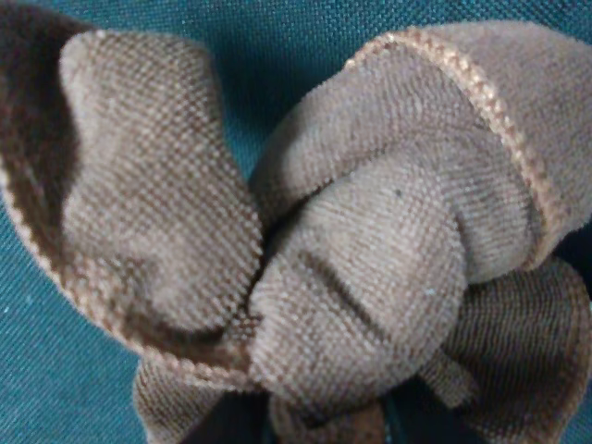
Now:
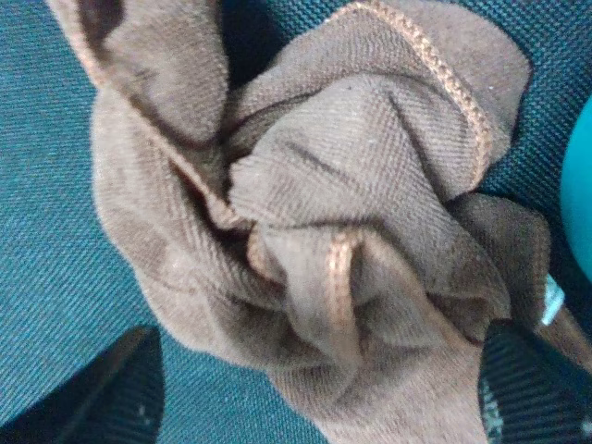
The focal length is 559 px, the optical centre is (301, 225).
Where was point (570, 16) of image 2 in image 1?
out of view
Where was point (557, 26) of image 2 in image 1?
out of view
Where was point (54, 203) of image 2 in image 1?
hidden
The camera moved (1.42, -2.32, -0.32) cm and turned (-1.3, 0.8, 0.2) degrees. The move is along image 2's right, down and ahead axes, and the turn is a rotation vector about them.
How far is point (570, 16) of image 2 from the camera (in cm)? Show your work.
Same point in image 1: out of view, so can't triangulate
Estimated depth ≈ 16.2 cm
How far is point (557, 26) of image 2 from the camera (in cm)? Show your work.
Same point in image 1: out of view, so can't triangulate
Estimated depth ≈ 16.4 cm
